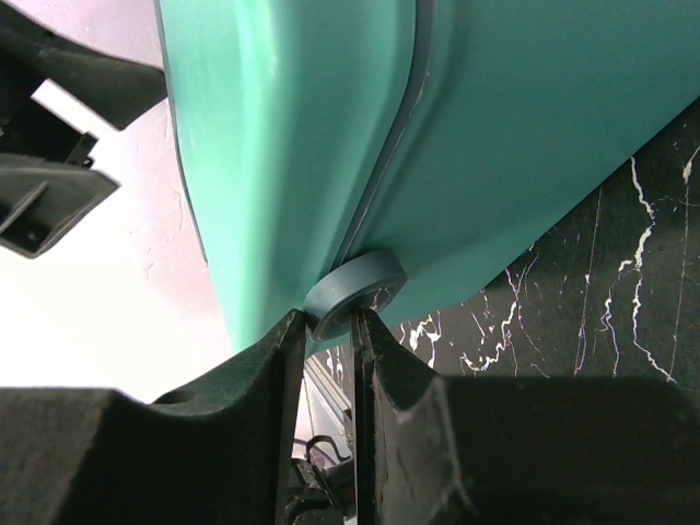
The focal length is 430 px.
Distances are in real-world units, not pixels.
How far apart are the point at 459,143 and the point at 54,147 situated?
11.19 inches

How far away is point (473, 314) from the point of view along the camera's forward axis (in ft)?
0.946

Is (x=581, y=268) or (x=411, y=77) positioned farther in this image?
(x=581, y=268)

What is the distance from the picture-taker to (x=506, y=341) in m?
0.264

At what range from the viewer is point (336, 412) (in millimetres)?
667

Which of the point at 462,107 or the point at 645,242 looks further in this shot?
the point at 645,242

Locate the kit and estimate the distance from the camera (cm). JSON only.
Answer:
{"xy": [493, 132], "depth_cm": 11.7}

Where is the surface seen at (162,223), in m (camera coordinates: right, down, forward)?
(-0.273, -0.062, 0.620)

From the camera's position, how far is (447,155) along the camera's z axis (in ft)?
0.385

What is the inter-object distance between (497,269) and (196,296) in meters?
0.544

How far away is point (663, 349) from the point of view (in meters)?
0.176

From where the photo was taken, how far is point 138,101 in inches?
11.00

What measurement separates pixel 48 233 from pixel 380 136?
234 mm

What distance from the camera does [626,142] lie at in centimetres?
15.6

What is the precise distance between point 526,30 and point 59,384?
757mm

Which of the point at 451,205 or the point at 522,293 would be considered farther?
the point at 522,293

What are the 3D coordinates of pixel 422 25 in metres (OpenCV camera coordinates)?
(0.013, -0.045, 0.079)

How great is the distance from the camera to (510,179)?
146 mm

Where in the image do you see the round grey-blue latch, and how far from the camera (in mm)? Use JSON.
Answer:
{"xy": [356, 294], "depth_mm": 140}
